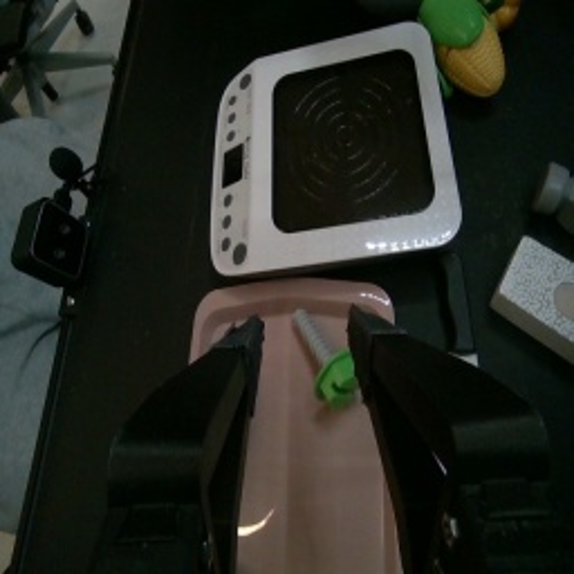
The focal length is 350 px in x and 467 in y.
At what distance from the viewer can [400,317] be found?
26.2 cm

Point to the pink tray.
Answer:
(312, 483)
